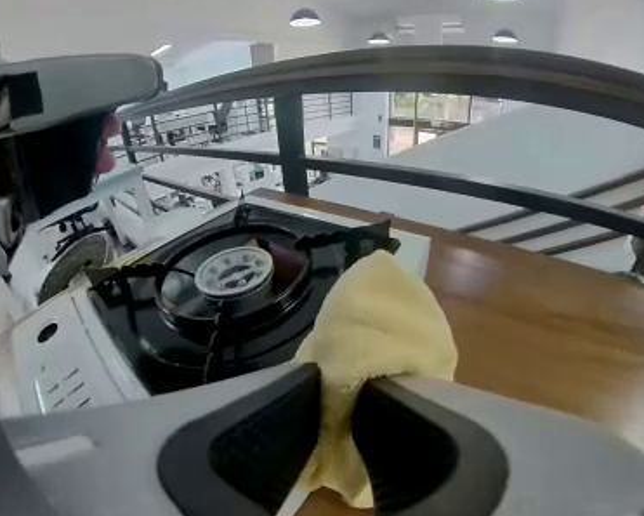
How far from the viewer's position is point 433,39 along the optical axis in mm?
4201

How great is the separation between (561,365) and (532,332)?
0.046 metres

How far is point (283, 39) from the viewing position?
450.9cm

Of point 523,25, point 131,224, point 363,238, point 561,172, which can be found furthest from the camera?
point 523,25

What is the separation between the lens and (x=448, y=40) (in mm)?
4072

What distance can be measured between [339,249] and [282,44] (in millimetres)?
6391

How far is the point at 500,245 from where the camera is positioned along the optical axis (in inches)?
14.15

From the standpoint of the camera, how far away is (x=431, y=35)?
417.2cm

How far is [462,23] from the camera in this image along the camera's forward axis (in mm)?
3688

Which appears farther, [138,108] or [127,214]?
[127,214]

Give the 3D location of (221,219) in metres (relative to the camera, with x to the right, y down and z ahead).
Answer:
(-0.121, -0.045, 0.304)

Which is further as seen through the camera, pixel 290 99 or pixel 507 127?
pixel 507 127

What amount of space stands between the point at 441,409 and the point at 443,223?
2.095 meters

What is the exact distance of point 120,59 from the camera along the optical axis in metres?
0.090

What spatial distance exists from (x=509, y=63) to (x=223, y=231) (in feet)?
1.483

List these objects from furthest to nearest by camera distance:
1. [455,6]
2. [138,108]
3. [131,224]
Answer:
1. [455,6]
2. [131,224]
3. [138,108]

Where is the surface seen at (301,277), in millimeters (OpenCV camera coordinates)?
(-16, 14, 197)

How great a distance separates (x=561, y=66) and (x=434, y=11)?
6256 millimetres

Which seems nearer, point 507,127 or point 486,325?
point 486,325

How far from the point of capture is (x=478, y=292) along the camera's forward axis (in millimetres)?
283

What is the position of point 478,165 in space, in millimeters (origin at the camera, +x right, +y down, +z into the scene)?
(1106, -642, 1605)

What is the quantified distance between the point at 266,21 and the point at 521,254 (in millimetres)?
6089

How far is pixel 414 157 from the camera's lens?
6.164 feet
